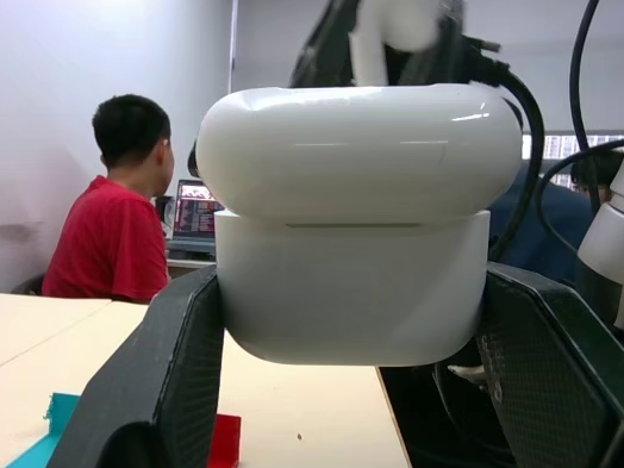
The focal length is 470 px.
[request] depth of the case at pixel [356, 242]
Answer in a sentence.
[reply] The distance from the camera to the case at pixel [356, 242] is 8.4cm.
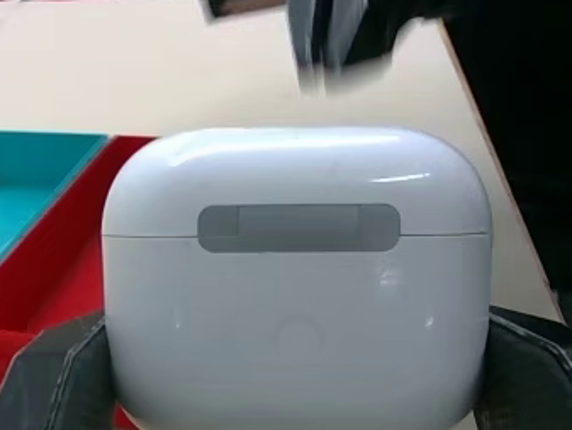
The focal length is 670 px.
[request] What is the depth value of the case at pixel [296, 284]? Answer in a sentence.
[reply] The case at pixel [296, 284] lies at roughly 8.6cm from the camera.
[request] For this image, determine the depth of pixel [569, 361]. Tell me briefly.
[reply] From the viewpoint of this photo, pixel [569, 361] is 7.6cm away.
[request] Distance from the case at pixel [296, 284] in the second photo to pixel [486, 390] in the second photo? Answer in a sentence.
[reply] Taking depth into account, pixel [486, 390] in the second photo and the case at pixel [296, 284] in the second photo are 3.1cm apart.
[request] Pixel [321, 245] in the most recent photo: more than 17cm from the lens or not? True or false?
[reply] False.
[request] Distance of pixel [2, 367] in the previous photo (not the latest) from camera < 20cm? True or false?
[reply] False.
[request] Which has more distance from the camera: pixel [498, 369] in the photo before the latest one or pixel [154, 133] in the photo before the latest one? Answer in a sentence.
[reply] From the camera's viewpoint, the farther of pixel [154, 133] in the photo before the latest one and pixel [498, 369] in the photo before the latest one is pixel [154, 133] in the photo before the latest one.
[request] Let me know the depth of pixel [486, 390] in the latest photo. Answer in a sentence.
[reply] The z-distance from the camera to pixel [486, 390] in the latest photo is 9.2cm.
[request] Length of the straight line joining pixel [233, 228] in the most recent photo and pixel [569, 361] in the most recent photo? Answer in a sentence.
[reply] A string stretched from pixel [233, 228] in the most recent photo to pixel [569, 361] in the most recent photo would measure 4.2cm.
